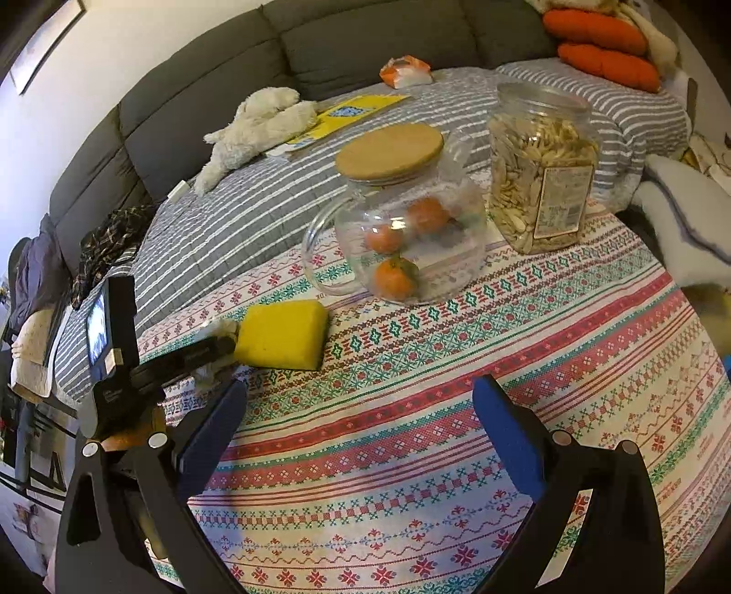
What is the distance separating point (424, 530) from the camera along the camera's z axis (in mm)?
143

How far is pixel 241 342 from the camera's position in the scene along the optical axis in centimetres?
25.5

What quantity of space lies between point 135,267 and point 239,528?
519mm

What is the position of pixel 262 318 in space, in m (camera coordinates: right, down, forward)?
(-0.093, 0.016, 0.261)

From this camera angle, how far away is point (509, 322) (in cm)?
20.9

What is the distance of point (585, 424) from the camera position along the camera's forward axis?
141mm

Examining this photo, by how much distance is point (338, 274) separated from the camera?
0.300m

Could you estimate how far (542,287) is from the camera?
215mm

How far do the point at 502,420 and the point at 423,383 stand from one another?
0.124 m

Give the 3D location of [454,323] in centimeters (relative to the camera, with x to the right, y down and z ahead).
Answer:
(8.0, 1.7, 22.8)

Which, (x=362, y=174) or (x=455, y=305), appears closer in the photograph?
(x=362, y=174)

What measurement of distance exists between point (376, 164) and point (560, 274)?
0.192 meters

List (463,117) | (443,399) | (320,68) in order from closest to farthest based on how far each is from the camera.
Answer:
(443,399), (463,117), (320,68)

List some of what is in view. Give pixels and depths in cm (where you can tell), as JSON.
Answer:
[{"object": "yellow sponge", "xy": [283, 336], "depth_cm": 24.0}, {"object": "glass teapot", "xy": [398, 220]}, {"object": "patterned tablecloth", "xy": [457, 411], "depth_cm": 18.6}]

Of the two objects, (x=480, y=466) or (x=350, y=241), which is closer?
(x=480, y=466)

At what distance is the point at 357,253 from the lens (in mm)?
235

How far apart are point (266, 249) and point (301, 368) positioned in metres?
0.183

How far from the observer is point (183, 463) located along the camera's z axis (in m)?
0.061
